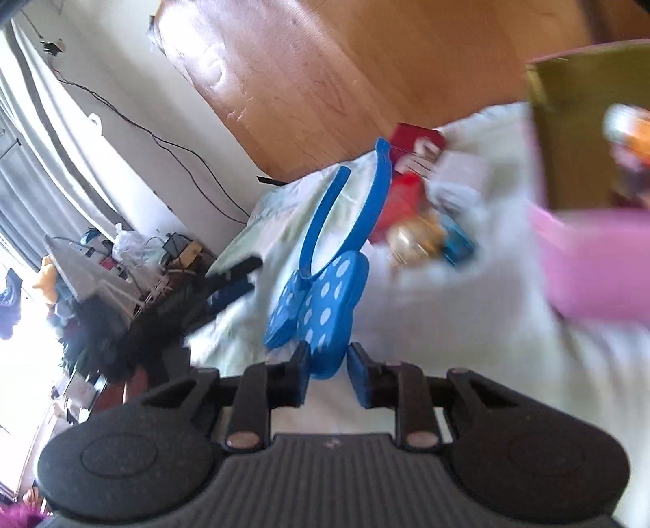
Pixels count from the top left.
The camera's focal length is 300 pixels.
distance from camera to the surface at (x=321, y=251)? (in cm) 35.5 cm
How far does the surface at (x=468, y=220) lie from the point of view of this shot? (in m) 0.231 m
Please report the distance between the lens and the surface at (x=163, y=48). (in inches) 17.4 in
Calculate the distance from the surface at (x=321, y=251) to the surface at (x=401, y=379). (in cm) 27.9 cm
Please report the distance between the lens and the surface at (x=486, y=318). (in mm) 163 mm
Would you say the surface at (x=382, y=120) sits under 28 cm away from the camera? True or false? false
